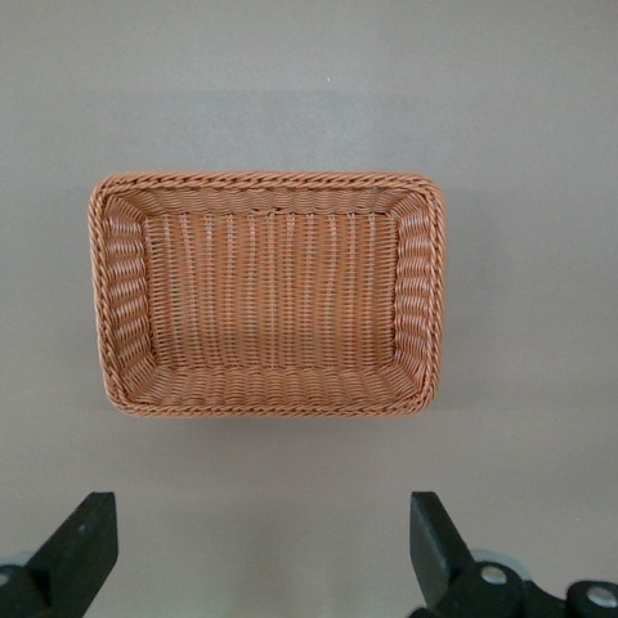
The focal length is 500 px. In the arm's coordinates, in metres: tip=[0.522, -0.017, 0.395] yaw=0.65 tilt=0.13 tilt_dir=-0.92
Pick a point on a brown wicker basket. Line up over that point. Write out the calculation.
Brown wicker basket: at (259, 292)
Where the gripper would land: (286, 295)
Offset right in the image ~ -0.029 m
Offset up in the image ~ 0.003 m
Image right, in the arm's axes = (cos(yaw), sin(yaw)) = (cos(0.65), sin(0.65)) = (0.796, 0.605)
Image up, in the arm's axes = (-sin(yaw), cos(yaw)) = (-0.605, 0.796)
Move = offset right * image right + offset up * image up = -0.029 * (0.796, 0.605) + 0.003 * (-0.605, 0.796) = (-0.025, -0.015) m
Goal = tip + move = (0.522, -0.017) + (-0.025, -0.015) = (0.497, -0.032) m
Distance to move = sqrt((-0.025)**2 + (-0.015)**2) = 0.029 m
Lined up to begin with (within 0.02 m)? 0.029 >= 0.02, so no
